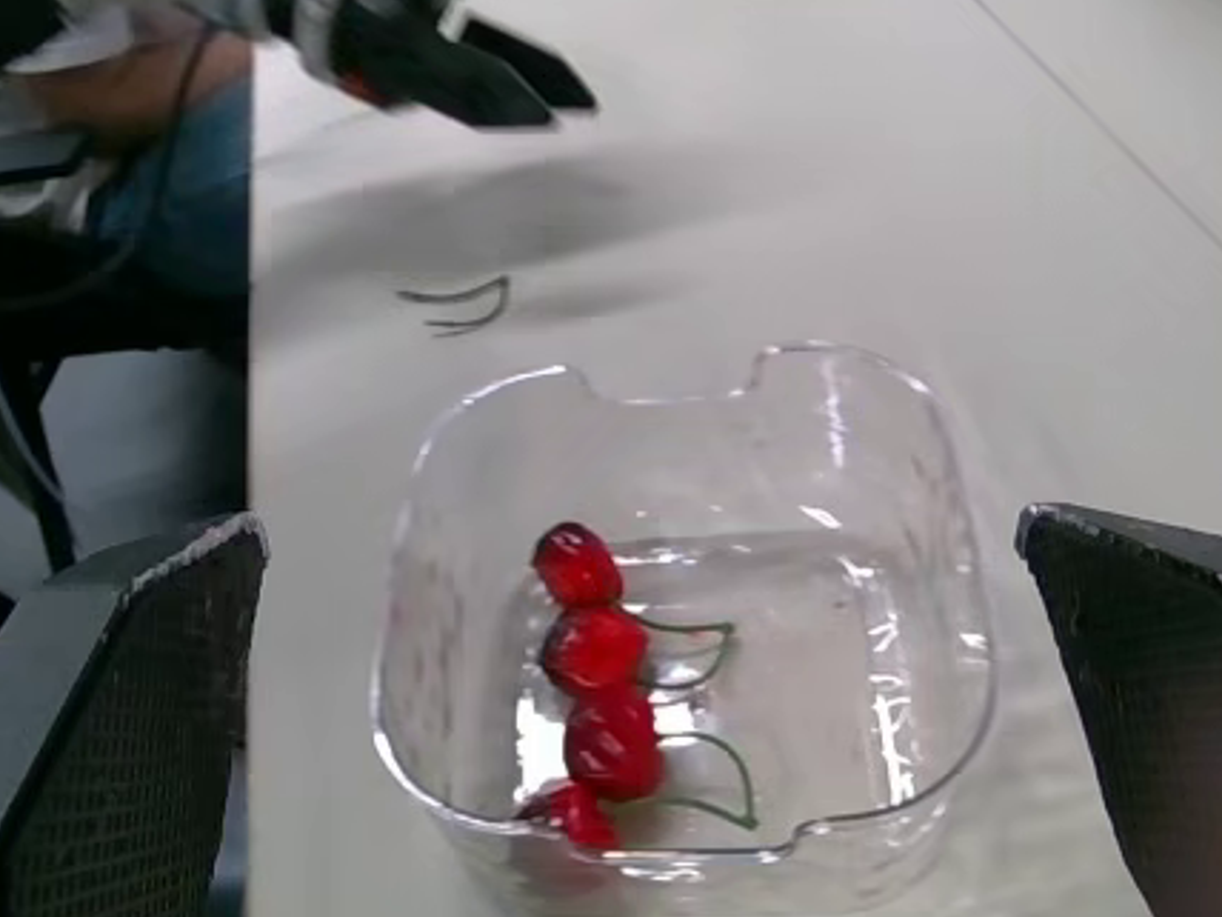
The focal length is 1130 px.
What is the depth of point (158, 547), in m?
0.087
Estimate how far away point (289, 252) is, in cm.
53.9
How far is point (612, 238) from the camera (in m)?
0.493
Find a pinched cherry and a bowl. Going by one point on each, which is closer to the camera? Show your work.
Pinched cherry: at (592, 652), depth ≈ 33.6 cm
Bowl: at (789, 509), depth ≈ 37.3 cm
Comparison: 33.6 < 37.3
Closer: pinched cherry
